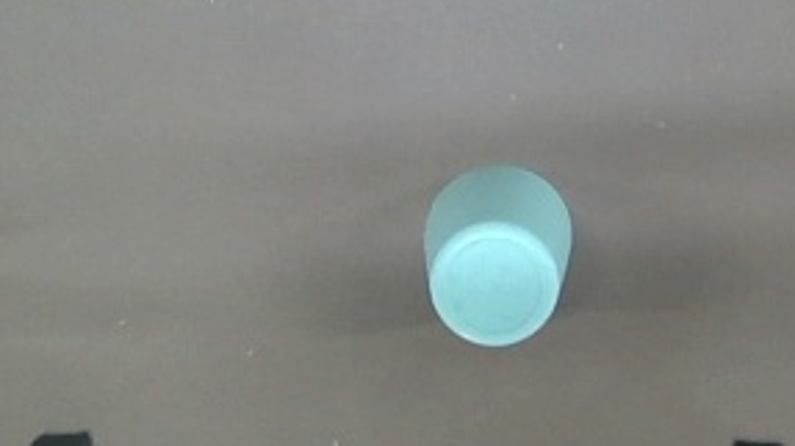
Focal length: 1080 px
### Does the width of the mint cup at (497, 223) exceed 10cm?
No.

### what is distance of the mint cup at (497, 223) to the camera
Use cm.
Roughly 47.0cm.

